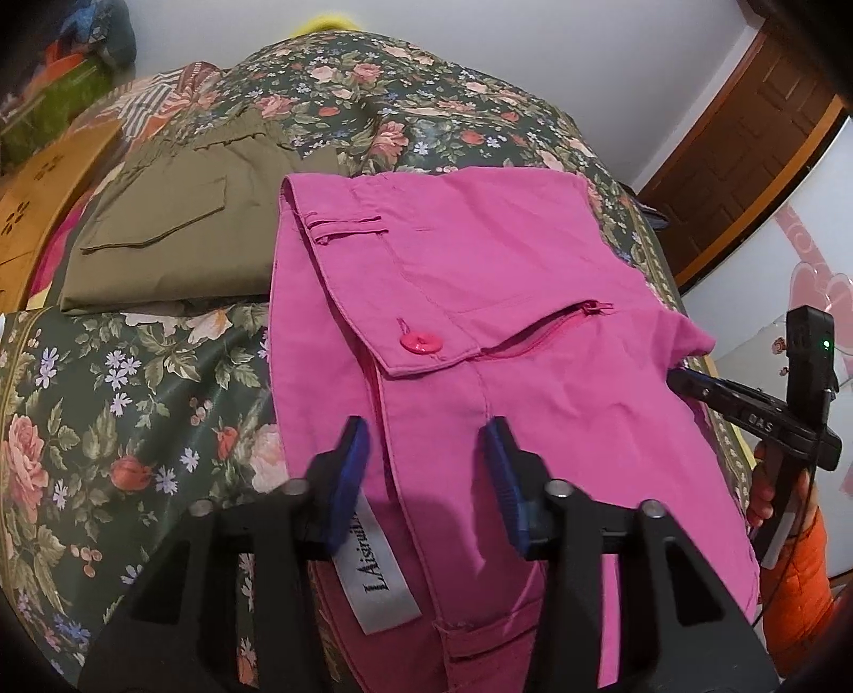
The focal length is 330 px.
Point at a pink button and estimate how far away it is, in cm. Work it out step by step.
Position in the image: (419, 343)
Edge pixels: (400, 340), (442, 345)
Apparent size = √((442 − 400)² + (345 − 340)²) = 42 px
Physical size ≈ 1.7 cm
Depth = focal length × physical size / apparent size = 330 × 1.7 / 42 = 13.4 cm
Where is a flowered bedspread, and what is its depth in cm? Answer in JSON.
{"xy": [170, 441], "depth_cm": 11.9}
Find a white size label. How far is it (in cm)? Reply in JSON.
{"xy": [374, 586], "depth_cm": 8.1}
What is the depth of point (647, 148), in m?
1.557
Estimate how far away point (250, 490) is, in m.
0.118
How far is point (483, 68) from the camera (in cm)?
109.8
